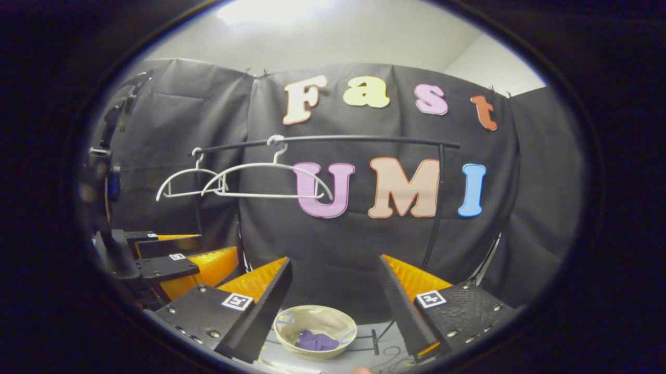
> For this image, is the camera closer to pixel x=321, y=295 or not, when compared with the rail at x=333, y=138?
No.
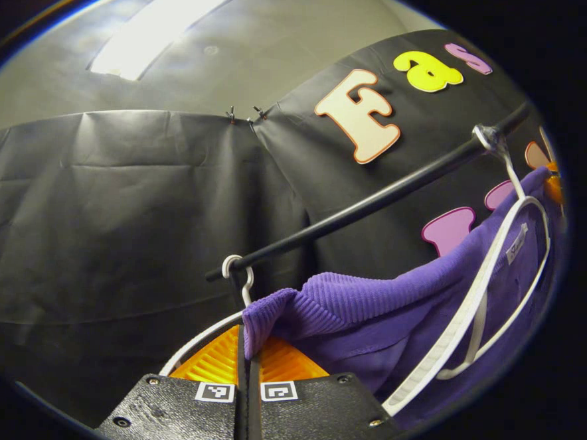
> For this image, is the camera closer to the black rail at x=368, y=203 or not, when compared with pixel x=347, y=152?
Yes.
